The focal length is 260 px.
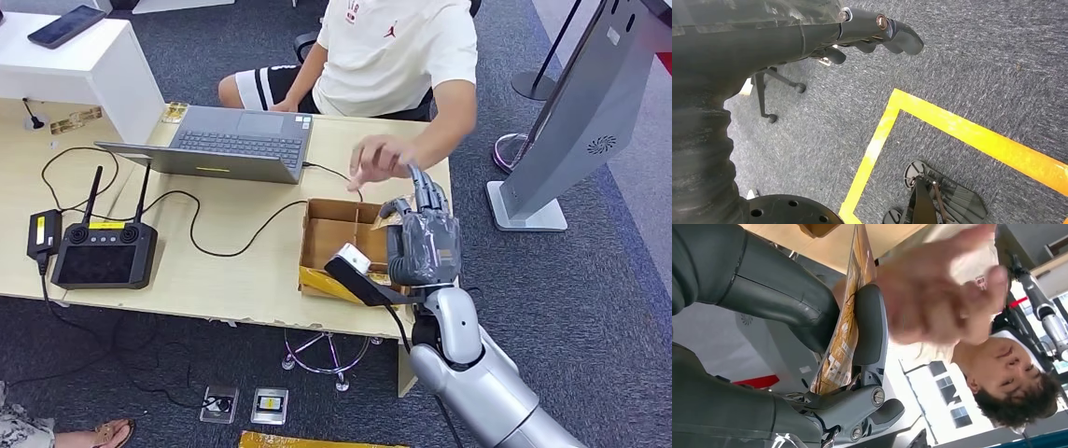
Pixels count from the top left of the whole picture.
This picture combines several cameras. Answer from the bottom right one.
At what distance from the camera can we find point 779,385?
1135mm

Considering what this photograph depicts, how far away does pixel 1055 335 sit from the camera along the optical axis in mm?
1614

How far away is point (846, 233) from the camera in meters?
0.524

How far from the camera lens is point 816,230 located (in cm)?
25.6

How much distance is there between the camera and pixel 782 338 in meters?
1.169

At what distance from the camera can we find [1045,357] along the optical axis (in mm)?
1679

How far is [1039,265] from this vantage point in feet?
7.393

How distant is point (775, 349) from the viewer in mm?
1125
